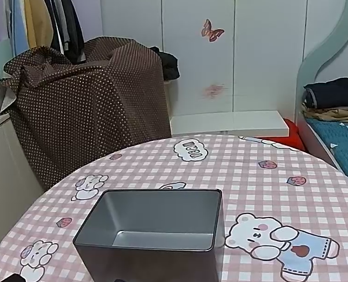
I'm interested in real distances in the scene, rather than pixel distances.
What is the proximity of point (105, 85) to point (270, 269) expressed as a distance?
79.1 cm

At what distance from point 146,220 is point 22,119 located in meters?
0.91

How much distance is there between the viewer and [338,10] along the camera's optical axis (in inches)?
52.23

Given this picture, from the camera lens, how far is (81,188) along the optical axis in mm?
489

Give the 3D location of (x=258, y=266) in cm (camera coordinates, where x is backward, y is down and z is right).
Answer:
(-27.4, 13.3, 8.8)

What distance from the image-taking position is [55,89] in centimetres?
95.1

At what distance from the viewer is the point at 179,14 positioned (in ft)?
4.91

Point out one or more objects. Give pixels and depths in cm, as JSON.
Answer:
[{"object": "empty grey metal tin", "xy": [154, 240], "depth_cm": 33.9}]

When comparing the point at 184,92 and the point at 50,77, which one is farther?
the point at 184,92

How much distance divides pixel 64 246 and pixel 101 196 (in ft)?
0.34

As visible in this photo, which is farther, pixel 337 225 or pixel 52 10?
pixel 52 10

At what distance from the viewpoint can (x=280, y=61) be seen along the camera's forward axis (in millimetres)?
1517

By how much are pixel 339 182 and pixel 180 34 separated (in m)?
1.35

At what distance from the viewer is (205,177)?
0.46 meters

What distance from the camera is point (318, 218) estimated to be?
1.058 ft

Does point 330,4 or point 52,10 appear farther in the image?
point 330,4

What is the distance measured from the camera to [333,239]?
286 millimetres

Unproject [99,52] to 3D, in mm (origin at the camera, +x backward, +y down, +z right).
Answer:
(-1370, -453, -387)
